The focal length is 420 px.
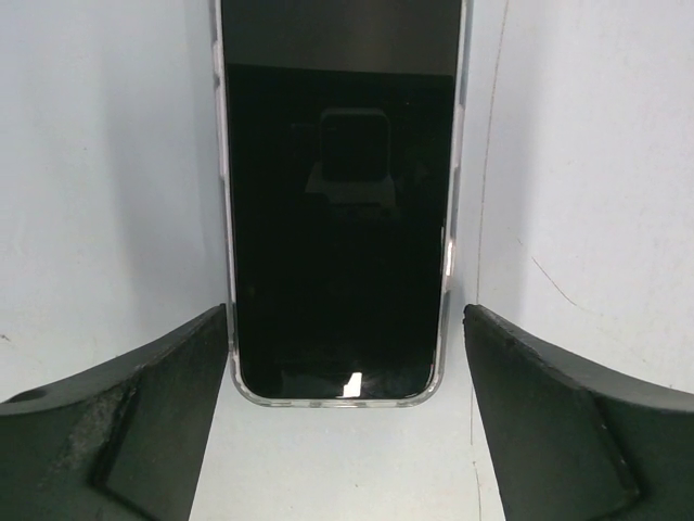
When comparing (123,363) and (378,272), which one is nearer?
(123,363)

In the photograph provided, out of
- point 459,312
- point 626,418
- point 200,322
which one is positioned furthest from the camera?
point 459,312

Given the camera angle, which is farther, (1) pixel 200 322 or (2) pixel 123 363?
(1) pixel 200 322

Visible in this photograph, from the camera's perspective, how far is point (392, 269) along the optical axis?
14.1 centimetres

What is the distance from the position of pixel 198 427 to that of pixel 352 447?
68 mm

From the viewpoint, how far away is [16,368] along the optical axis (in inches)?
5.99

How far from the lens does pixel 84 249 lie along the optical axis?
0.142 m

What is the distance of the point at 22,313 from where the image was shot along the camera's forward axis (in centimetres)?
14.7

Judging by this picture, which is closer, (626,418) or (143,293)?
(626,418)

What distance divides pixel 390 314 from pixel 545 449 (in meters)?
0.066

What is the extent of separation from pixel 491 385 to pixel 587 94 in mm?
97

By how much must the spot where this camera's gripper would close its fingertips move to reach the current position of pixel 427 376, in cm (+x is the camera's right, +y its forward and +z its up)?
(2.9, 0.1, -2.2)

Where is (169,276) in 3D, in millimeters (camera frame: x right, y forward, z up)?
(-62, 146, -4)

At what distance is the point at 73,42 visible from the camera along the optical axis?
0.126m

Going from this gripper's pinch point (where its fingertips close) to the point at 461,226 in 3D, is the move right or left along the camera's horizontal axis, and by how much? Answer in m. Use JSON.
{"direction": "right", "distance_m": 0.040}

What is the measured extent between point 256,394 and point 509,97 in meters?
0.131

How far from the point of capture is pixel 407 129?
13.0 cm

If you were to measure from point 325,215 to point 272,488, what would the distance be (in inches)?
4.47

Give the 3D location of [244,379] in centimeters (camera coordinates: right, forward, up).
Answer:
(-3.7, 14.9, -4.1)

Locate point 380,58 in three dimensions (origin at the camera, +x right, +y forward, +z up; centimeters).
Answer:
(0.9, 12.5, 6.1)

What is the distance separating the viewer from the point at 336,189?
134 millimetres

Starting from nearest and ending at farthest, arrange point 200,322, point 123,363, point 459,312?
1. point 123,363
2. point 200,322
3. point 459,312

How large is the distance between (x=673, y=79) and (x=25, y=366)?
0.242 m

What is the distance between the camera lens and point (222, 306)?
0.480ft

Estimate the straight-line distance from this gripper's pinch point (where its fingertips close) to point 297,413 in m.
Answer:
0.045

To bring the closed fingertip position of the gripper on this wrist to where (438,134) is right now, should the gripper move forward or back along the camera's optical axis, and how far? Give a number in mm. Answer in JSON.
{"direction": "back", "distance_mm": 19}

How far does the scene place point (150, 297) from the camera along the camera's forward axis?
0.147m
